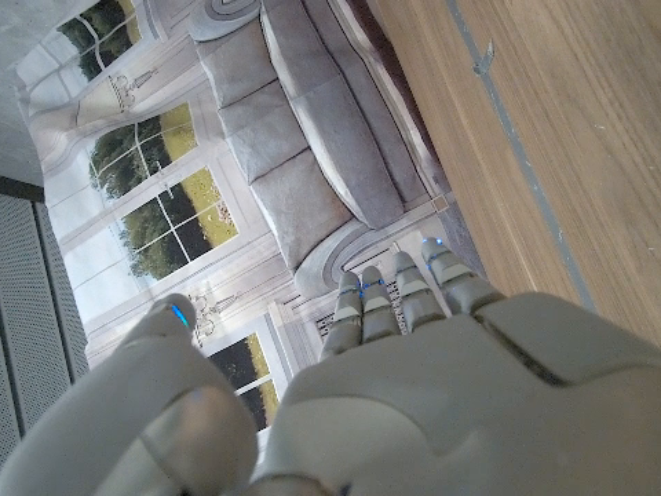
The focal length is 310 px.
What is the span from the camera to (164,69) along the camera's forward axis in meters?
0.790

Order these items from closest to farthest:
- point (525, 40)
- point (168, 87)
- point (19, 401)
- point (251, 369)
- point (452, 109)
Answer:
point (525, 40), point (452, 109), point (251, 369), point (168, 87), point (19, 401)

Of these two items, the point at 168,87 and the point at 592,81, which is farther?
the point at 168,87

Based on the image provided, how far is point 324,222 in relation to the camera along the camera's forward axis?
2.136ft

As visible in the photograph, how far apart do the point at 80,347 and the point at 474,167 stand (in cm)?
168.4

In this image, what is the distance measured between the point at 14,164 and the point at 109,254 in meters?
1.086

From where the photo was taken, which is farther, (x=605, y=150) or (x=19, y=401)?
(x=19, y=401)

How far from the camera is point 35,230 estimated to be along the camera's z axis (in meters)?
1.384

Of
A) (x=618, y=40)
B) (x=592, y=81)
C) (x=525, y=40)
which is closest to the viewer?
(x=618, y=40)

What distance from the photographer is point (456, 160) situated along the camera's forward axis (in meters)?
0.521

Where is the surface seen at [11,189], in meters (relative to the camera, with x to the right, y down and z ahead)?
(-1.409, -0.237, 1.364)

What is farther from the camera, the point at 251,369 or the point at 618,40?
the point at 251,369

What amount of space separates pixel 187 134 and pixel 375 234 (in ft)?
1.542

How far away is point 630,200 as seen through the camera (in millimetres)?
215

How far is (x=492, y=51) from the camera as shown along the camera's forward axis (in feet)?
1.036

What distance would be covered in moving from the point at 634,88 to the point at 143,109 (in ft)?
3.012

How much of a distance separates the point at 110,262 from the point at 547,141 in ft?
2.740

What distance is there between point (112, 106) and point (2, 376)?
1015 mm

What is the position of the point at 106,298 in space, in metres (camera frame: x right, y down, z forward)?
(-0.518, 0.108, 0.708)

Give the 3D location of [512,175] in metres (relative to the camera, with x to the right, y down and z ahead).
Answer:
(0.214, -0.078, 0.361)

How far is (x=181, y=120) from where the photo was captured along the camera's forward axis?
72.8 cm

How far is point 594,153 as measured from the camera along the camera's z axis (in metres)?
0.233

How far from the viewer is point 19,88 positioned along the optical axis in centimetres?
85.9
